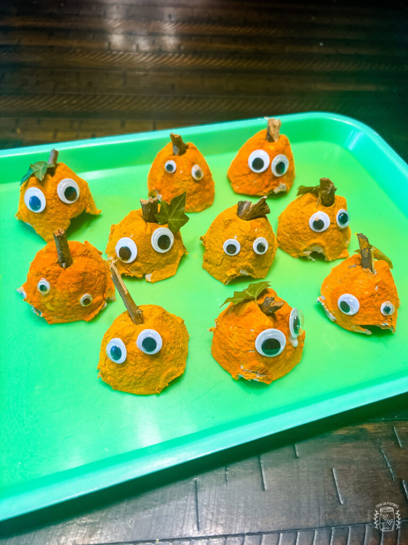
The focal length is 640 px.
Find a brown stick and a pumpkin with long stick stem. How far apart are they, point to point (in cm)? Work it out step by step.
Brown stick: at (126, 296), depth ≈ 34.6 cm
Pumpkin with long stick stem: at (142, 346), depth ≈ 35.3 cm
Offset across the image ≈ 2.9 cm
Depth offset = 35.3 − 34.6 = 0.7 cm
Straight-line distance = √(offset across the image² + depth offset²) = √(2.9² + 0.7²) = 3.0 cm
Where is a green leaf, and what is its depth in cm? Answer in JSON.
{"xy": [247, 293], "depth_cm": 35.6}
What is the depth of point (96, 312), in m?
0.404
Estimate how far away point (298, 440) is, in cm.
35.7
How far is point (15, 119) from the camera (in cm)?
51.4
